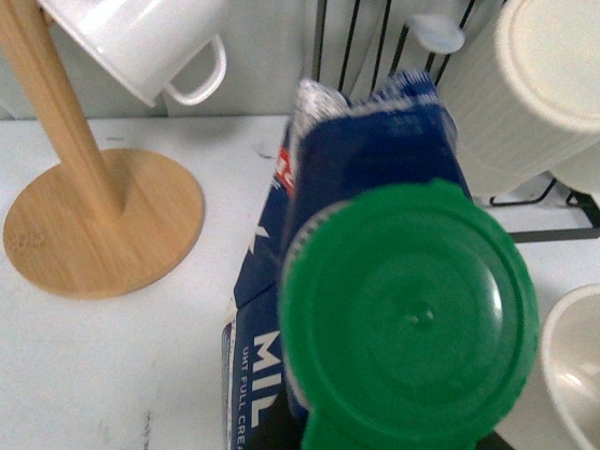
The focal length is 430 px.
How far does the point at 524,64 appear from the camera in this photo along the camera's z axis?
17.5 centimetres

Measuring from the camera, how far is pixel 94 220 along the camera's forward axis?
282mm

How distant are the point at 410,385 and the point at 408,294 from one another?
0.01 m

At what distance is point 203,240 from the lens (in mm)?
296

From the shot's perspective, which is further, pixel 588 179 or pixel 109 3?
pixel 588 179

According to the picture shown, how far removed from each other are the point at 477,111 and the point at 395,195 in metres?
0.16

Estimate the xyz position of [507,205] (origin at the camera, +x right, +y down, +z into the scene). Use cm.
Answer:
(16.1, -1.5, 32.8)

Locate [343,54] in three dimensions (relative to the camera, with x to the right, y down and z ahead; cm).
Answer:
(3.1, -12.3, 31.3)

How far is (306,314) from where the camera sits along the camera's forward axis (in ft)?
0.20

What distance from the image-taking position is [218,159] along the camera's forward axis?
346 mm

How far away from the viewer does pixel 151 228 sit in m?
0.28

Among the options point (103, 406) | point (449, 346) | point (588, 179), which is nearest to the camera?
point (449, 346)

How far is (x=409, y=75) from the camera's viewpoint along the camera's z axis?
7.6 cm

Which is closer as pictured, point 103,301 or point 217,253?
point 103,301

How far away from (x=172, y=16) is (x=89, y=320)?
175mm

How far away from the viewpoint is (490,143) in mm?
206

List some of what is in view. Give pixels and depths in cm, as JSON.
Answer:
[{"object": "white mug", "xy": [140, 23], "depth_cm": 19.4}]

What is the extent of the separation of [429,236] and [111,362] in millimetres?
229
